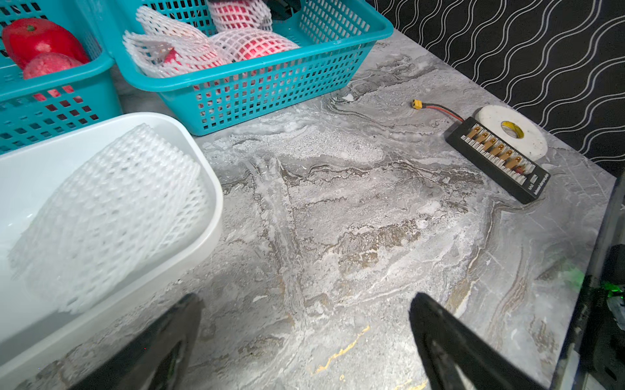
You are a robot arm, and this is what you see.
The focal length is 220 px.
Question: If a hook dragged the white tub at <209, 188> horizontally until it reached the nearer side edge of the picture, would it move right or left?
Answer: left

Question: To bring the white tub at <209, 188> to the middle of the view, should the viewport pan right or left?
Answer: left

